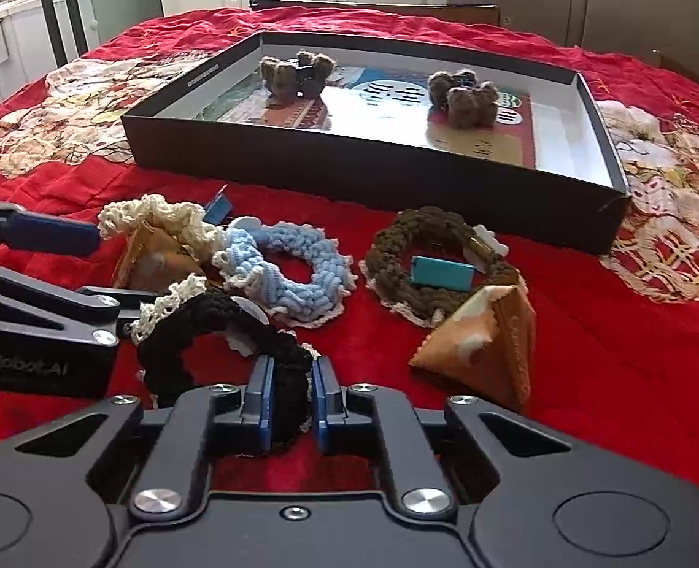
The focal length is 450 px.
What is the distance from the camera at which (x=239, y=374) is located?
0.140 meters

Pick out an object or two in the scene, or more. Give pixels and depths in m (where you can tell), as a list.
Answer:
- blue scrunchie [290,266]
- teal binder clip [441,273]: 0.194 m
- black box [376,165]: 0.238 m

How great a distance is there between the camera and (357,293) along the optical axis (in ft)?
0.681

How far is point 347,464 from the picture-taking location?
145 millimetres

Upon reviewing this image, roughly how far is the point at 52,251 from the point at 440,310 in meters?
0.182

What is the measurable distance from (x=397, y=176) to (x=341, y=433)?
17.4 cm

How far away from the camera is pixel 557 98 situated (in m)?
0.360

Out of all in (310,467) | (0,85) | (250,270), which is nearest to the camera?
(310,467)

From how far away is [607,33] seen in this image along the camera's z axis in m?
1.090

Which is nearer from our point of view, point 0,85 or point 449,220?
point 449,220

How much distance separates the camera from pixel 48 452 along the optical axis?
0.063m

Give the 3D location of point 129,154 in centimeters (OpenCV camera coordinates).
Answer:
(-16.3, -9.6, 30.4)

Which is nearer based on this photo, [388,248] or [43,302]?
[43,302]

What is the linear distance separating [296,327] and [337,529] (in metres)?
0.141

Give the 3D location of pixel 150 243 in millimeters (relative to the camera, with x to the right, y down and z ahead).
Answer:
(-85, -17, 184)

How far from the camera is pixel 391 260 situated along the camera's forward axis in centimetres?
20.6

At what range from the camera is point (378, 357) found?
18.2cm

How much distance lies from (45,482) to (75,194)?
26.6cm
